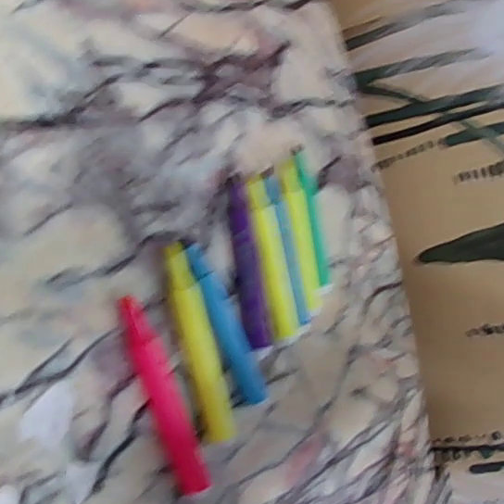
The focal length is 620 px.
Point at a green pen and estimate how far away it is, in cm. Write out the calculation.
Pixel: (302, 168)
Edges: (301, 148), (328, 286)
Apparent size = sqrt((328 - 301)^2 + (286 - 148)^2) = 141 px
Real size: about 11.6 cm
Depth = focal length * real size / apparent size = 620 * 11.6 / 141 = 51.0 cm
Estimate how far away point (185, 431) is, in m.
0.32
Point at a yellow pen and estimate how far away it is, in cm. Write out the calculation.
Pixel: (199, 346)
Edges: (169, 244), (225, 440)
Apparent size = sqrt((225 - 169)^2 + (440 - 244)^2) = 204 px
Real size: about 11.9 cm
Depth = focal length * real size / apparent size = 620 * 11.9 / 204 = 36.2 cm
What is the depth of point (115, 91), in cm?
34.8
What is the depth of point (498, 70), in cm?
64.2
